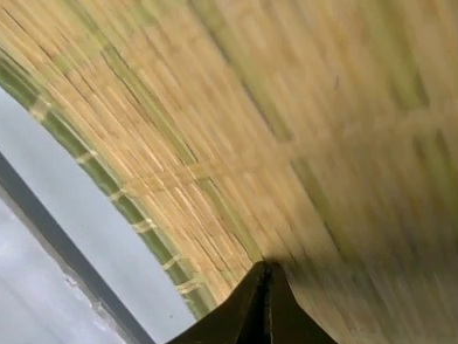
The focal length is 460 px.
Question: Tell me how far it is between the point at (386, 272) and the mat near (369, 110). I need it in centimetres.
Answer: 4.7 centimetres

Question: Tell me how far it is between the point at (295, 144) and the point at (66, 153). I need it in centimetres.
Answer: 11.2 centimetres

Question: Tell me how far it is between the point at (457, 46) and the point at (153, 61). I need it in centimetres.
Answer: 7.5 centimetres

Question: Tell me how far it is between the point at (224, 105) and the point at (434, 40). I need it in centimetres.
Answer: 5.4 centimetres

